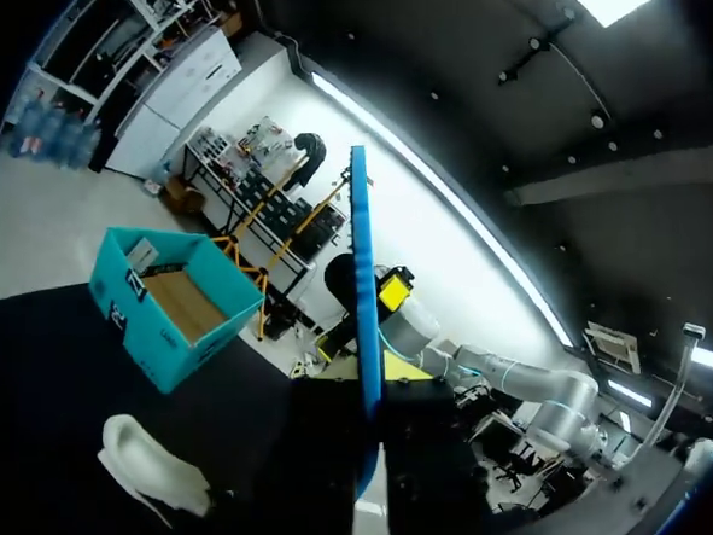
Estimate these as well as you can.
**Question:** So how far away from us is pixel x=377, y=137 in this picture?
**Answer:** Close to 317.0 centimeters.

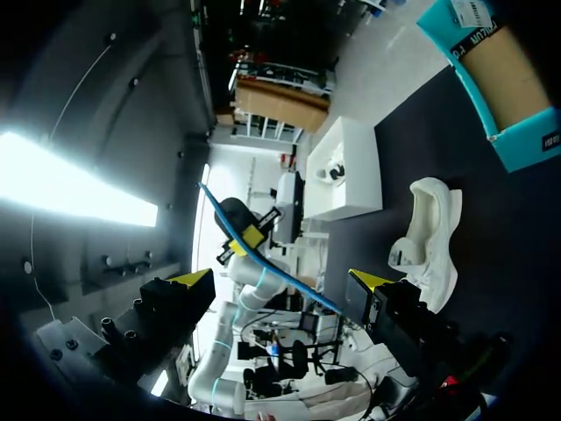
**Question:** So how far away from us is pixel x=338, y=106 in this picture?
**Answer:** Close to 263.6 centimeters.

